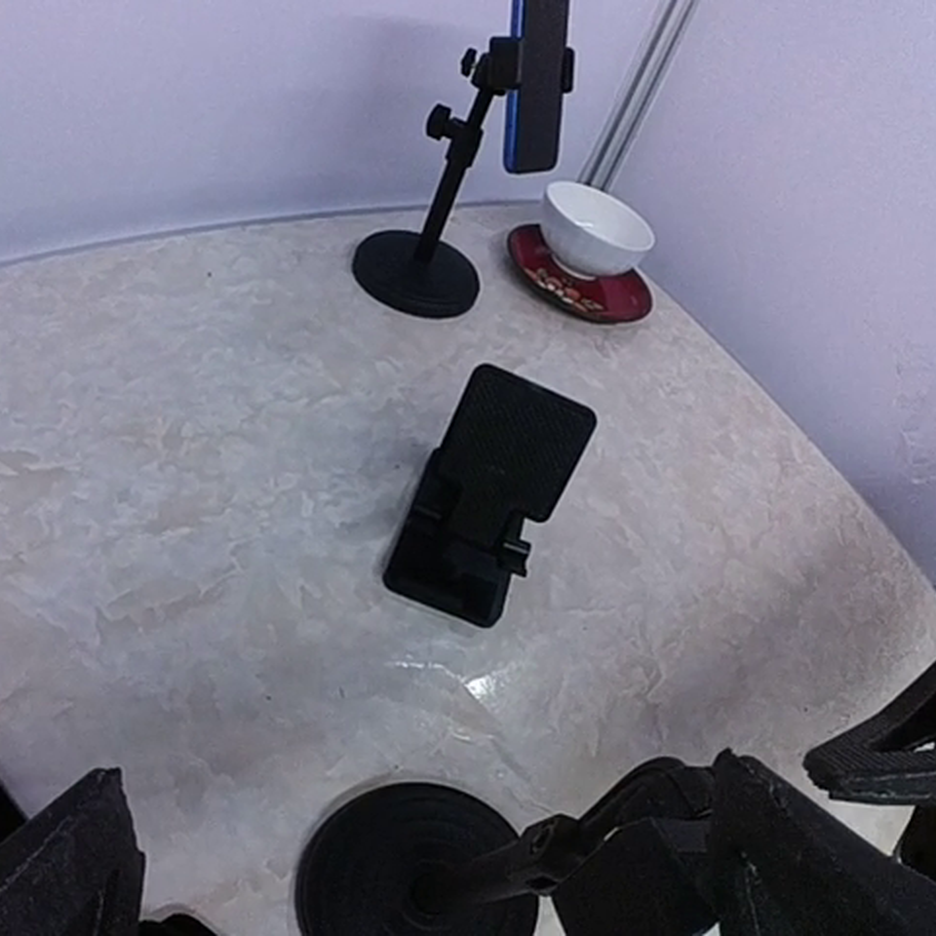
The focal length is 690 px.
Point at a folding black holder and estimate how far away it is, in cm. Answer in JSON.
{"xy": [500, 468], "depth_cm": 35.5}
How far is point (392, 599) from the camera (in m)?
0.377
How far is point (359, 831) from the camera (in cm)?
28.1
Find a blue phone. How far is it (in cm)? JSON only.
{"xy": [535, 116], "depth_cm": 42.5}
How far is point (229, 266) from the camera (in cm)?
52.9
